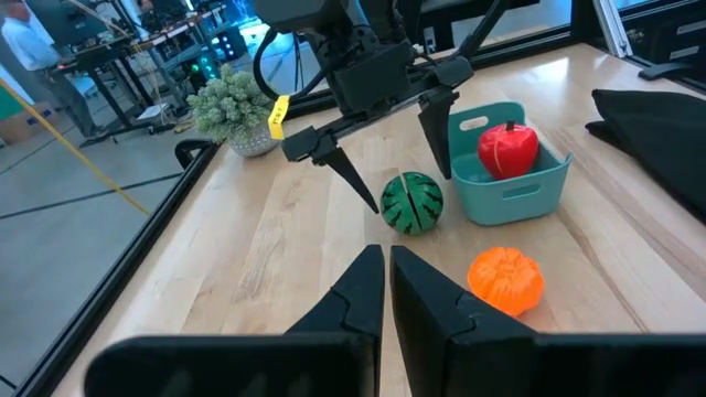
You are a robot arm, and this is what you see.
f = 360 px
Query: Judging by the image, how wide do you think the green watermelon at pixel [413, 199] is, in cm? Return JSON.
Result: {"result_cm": 5.9}
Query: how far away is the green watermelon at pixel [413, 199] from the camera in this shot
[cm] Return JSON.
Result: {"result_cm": 33.7}
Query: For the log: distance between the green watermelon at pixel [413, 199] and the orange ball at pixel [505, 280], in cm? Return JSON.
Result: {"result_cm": 11.6}
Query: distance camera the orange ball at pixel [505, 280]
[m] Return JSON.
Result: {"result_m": 0.252}
